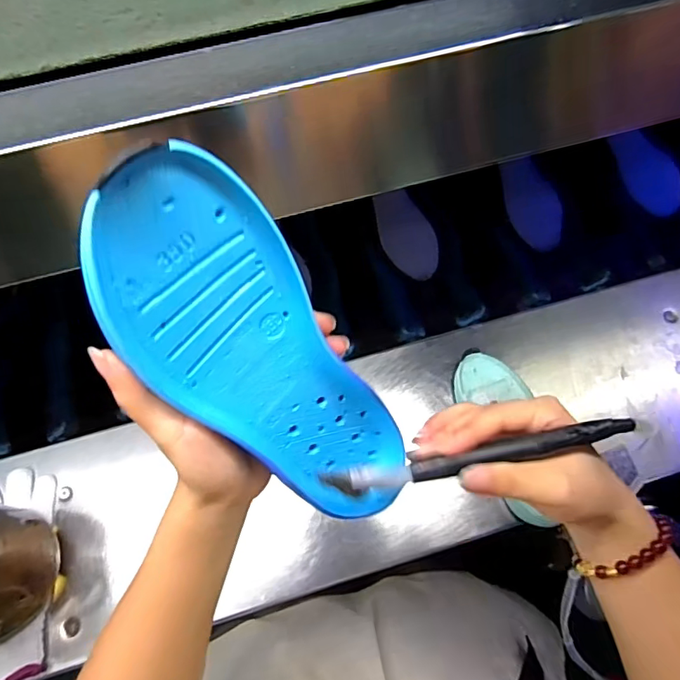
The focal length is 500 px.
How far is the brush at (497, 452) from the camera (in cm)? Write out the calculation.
Edge pixels: (326, 485), (636, 424)
Physical span parallel to the image plane ≈ 17.9 cm
Span in pixels = √((636 - 326)² + (485 - 424)²) = 316 px
Distance = focal length · physical span / span in pixels = 500 · 17.9 / 316 = 28.3 cm
